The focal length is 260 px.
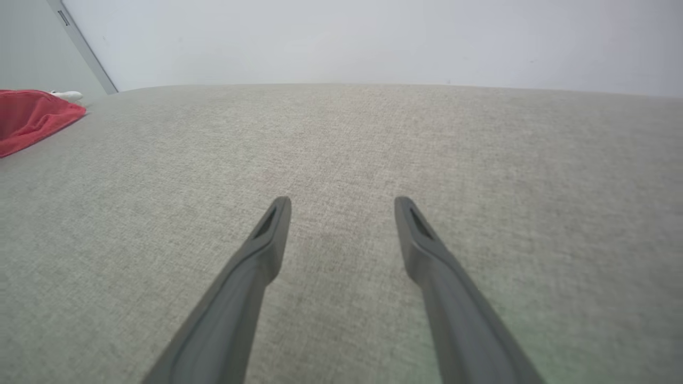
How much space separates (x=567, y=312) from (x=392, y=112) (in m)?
0.174

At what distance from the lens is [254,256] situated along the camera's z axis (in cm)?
7.9

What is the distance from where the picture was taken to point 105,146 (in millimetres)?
244

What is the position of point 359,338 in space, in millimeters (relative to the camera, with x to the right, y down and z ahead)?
(6, 52, 89)

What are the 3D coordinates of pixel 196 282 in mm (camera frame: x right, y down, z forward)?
(-64, 42, 115)

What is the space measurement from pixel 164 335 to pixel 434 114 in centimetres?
21.4

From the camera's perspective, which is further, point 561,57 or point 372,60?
point 372,60

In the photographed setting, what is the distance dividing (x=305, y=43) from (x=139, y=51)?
1.630 feet

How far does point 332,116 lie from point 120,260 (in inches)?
6.93

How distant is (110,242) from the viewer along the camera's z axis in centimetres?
14.1

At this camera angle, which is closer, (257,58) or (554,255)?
(554,255)

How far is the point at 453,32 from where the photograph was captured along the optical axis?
380mm

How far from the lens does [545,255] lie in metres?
0.102

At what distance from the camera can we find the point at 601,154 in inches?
5.71

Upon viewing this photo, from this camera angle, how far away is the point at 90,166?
215 mm

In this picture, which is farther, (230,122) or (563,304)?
(230,122)

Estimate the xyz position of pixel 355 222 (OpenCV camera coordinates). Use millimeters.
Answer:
(7, 16, 128)

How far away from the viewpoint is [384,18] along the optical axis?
0.403 m

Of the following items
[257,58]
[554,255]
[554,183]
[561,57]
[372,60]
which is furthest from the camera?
[257,58]

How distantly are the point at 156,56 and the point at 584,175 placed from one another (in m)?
0.843

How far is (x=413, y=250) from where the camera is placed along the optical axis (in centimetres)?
8.1

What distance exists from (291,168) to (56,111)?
38.1 centimetres

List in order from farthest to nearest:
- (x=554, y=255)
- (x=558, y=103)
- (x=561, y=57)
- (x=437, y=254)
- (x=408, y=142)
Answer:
(x=561, y=57) > (x=558, y=103) > (x=408, y=142) > (x=554, y=255) > (x=437, y=254)
